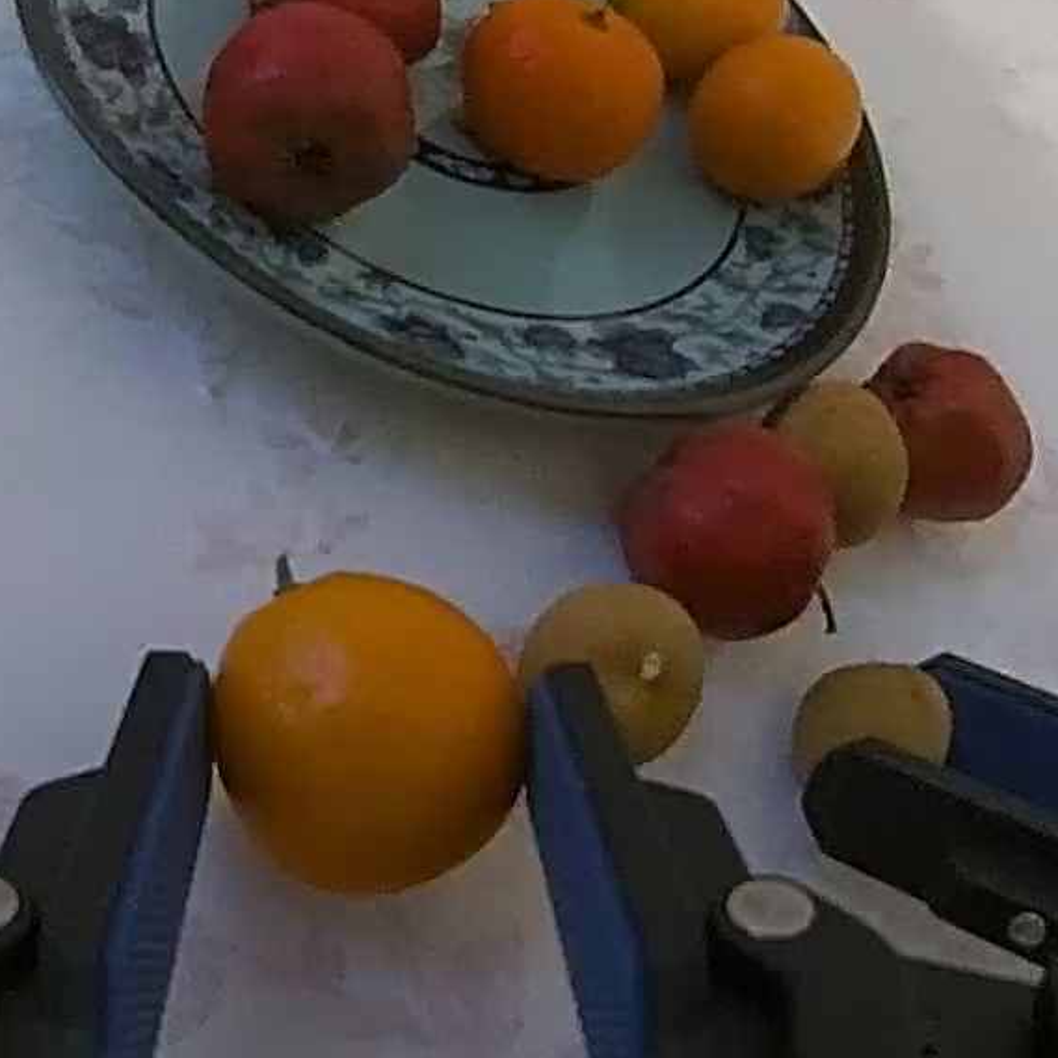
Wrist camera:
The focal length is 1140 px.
- In this photo, which way must the blue flowered plate @ (627, 296) travel vertically to reach the round orange @ (772, 119): up or down?
= up
- For a robot that picked up the round orange @ (772, 119), which way would it carry it to reach the red apple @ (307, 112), left or right in the frame?
= left
- Is the width of the red apple too great for fingers that open to 0.5 inches? Answer yes or no.
= Yes.
- Which horizontal direction does the blue flowered plate @ (627, 296) take toward the red apple in this image, right or left?
= left
- Moving the blue flowered plate @ (627, 296) toward the red apple: up or down, as seen in the picture?
= up
